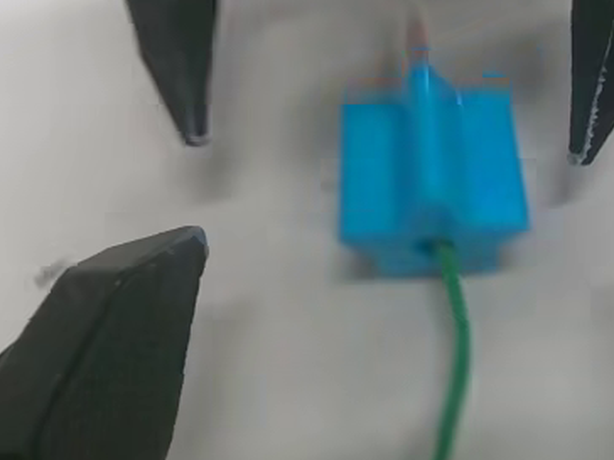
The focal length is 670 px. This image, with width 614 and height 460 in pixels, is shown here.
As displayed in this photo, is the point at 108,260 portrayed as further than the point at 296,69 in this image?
No

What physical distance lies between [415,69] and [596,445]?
0.075 meters

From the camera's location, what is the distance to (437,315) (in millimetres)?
133

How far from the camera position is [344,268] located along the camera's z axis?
0.141 meters

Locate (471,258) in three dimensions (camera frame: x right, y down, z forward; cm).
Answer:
(3.3, 0.6, 12.9)

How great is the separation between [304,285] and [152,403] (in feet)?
0.199

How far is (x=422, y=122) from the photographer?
116mm

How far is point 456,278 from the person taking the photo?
125 millimetres

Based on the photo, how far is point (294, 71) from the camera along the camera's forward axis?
0.548 feet

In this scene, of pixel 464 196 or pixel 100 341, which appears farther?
pixel 464 196

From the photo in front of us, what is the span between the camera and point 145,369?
0.267 feet

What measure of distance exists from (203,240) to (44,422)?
48mm

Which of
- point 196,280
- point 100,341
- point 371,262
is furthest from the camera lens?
point 371,262

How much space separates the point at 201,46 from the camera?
12.5cm

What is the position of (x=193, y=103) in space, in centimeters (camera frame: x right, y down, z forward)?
(-2.1, -2.4, 12.5)

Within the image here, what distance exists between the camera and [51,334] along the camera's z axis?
70 mm

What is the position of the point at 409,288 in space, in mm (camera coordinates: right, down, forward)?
(21, 12, 137)

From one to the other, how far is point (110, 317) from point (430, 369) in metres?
0.073

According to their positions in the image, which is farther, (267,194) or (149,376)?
(267,194)

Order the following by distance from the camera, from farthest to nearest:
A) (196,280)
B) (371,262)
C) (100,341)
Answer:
(371,262)
(196,280)
(100,341)

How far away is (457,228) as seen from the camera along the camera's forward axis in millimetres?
115

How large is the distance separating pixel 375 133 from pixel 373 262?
0.029m
